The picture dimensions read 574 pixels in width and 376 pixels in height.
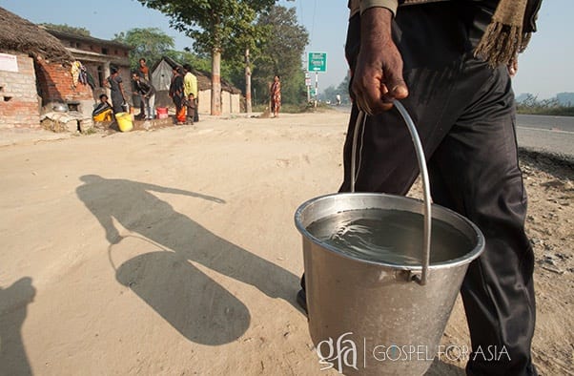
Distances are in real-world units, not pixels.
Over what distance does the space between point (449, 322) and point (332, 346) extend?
97 centimetres

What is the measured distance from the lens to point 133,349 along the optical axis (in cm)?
148

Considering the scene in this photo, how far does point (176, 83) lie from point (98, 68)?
48.8 feet

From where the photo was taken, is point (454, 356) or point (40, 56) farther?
point (40, 56)

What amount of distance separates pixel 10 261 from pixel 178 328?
4.30ft

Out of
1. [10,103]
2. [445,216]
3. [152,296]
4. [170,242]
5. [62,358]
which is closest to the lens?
[445,216]

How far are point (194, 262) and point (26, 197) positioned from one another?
2213 millimetres

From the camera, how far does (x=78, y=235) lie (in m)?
2.49

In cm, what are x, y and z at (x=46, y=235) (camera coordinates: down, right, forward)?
(34, -173, 247)

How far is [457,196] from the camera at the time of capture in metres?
1.30

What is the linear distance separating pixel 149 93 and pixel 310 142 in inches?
256

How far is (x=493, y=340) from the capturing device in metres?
1.24

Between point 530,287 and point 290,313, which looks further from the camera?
point 290,313

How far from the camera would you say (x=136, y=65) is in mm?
45438

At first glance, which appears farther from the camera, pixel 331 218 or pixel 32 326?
pixel 32 326

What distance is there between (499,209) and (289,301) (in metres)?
1.09

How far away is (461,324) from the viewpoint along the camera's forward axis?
65.6 inches

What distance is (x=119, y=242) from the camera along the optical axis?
2408 millimetres

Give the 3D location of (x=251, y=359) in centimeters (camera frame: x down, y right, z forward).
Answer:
(72, -15, 145)

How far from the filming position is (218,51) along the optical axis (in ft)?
48.4

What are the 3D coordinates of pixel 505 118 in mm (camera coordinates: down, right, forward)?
(-254, 804, 1267)

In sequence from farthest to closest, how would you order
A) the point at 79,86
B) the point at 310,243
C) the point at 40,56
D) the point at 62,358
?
the point at 79,86 > the point at 40,56 > the point at 62,358 > the point at 310,243

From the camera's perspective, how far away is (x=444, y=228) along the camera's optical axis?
1108 mm
